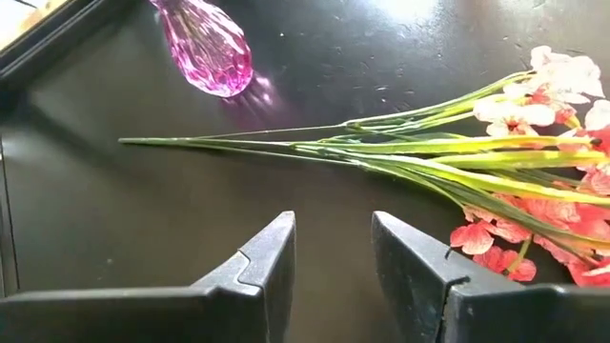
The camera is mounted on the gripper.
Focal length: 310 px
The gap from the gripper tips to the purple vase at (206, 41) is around 18.2 cm.
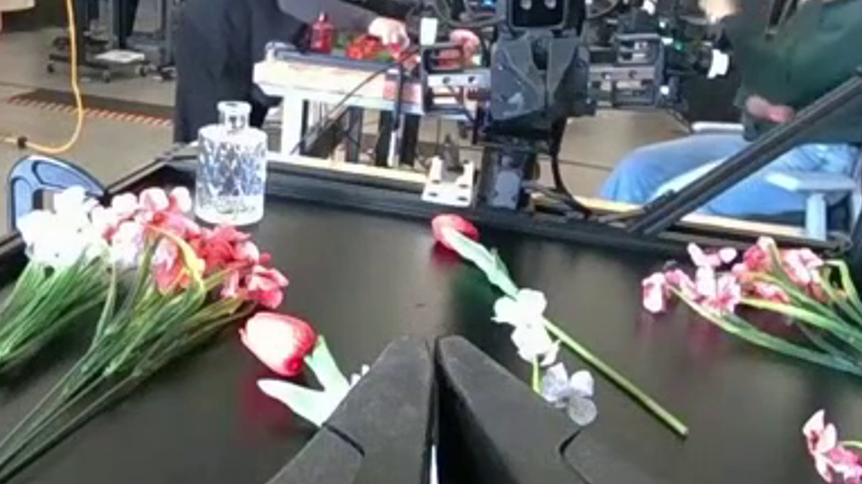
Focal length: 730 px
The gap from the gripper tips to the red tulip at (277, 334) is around 33.7 cm.
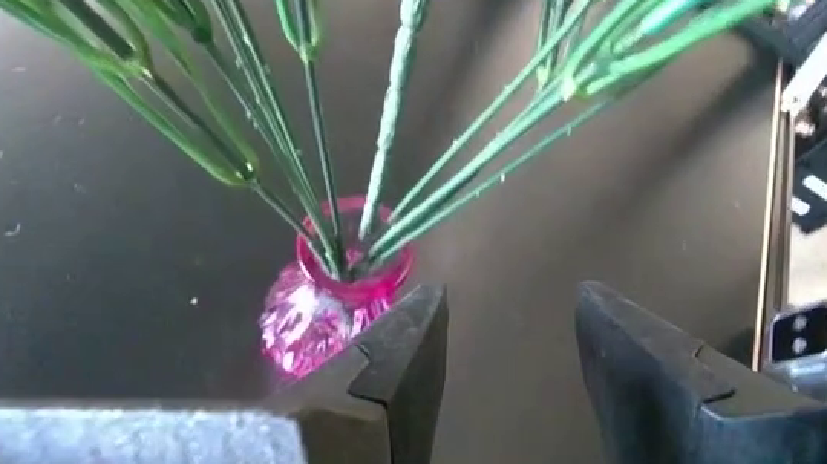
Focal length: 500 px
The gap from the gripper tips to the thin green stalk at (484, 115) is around 24.5 cm.
